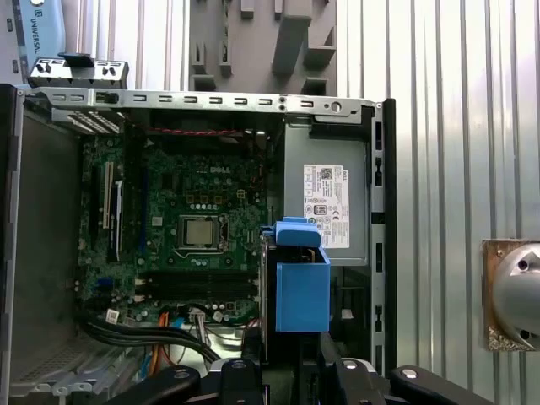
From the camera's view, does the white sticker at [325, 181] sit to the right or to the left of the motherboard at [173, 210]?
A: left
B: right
B: right
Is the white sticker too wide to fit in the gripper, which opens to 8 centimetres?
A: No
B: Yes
A: No
